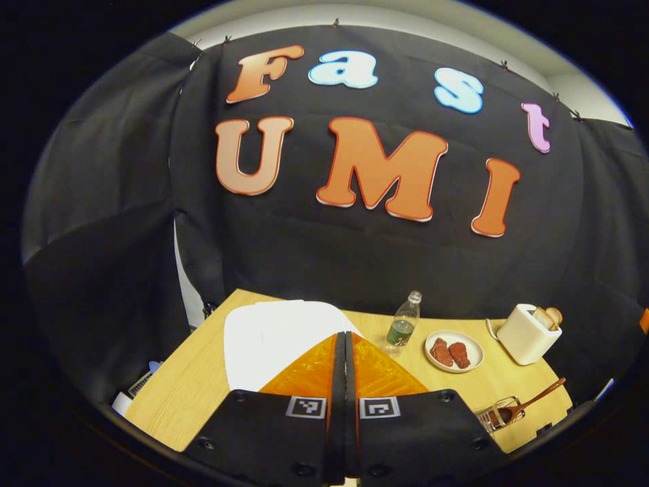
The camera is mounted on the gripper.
**Question:** Between point 279,249 and point 223,323, what's closest to the camera? Use a full sentence.
**Answer:** Comparing point 279,249 and point 223,323, the smaller distance from the camera belongs to point 223,323.

**Question:** Between point 236,273 and point 339,218, what's closest to the camera? Use a full sentence.
**Answer:** Comparing point 236,273 and point 339,218, the smaller distance from the camera belongs to point 339,218.

**Question:** Between point 212,263 and point 341,255, what's closest to the camera? Use a full sentence.
**Answer:** Comparing point 212,263 and point 341,255, the smaller distance from the camera belongs to point 341,255.

**Question:** the depth at point 171,253? Use a full sentence.
**Answer:** Looking through the camera, point 171,253 is about 77.4 cm away.

